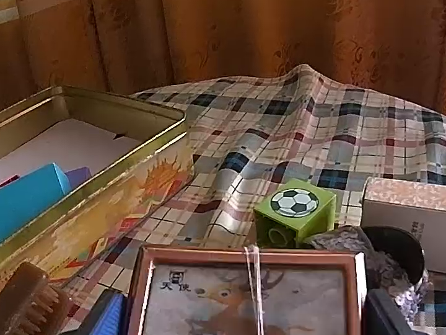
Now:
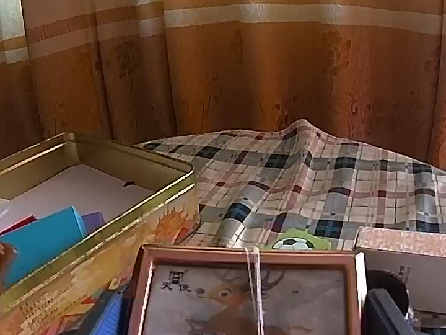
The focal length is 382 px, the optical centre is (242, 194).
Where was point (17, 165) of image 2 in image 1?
[3, 123]
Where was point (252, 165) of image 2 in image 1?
[251, 113]
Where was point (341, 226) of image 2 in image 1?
[346, 176]
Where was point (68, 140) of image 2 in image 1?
[56, 94]
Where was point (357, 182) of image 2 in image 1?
[363, 130]
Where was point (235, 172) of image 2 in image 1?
[233, 119]
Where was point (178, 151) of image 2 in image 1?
[172, 99]
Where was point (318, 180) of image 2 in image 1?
[321, 127]
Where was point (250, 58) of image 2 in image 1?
[248, 4]
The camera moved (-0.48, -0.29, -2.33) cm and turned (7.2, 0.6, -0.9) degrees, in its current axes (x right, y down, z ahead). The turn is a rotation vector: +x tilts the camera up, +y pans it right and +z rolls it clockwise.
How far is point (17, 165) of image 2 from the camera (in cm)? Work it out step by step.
Match in image 1: (3, 123)
Lens distortion: too large to triangulate
Estimated depth ≈ 34.6 cm
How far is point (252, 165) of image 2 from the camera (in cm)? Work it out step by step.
Match in image 1: (251, 113)
Lens distortion: small
With the camera's turn undone = (251, 113) rotated by (-7.2, -0.6, 0.9) degrees = (248, 162)
Shift in x = 248 - 252 = -4 px, too small to triangulate
Estimated depth ≈ 40.6 cm
